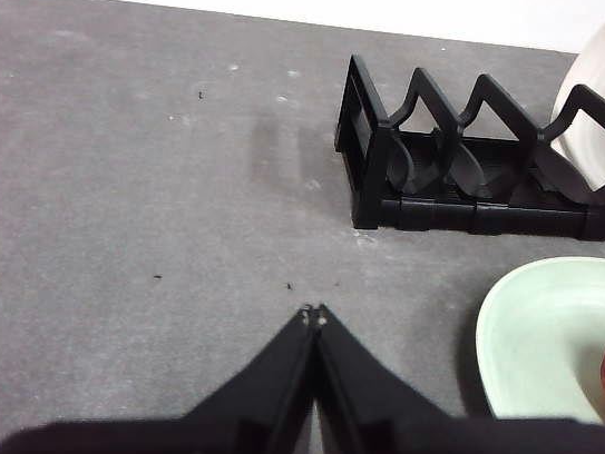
Any idea how far point x=244, y=372 is from point x=347, y=361? Give it in cm.
=> About 2.0 cm
Any idea how far point x=379, y=18 is from point x=158, y=334? Give it in cm.
=> About 60.0 cm
Any idea how far point x=253, y=121 is from point x=413, y=184? Give it in cm.
=> About 16.4 cm
Distance of point x=244, y=372 from camera < 21 cm? Yes or no?
=> Yes
Would you say point x=253, y=121 sits under 73 cm away from the camera? Yes or no?
=> Yes
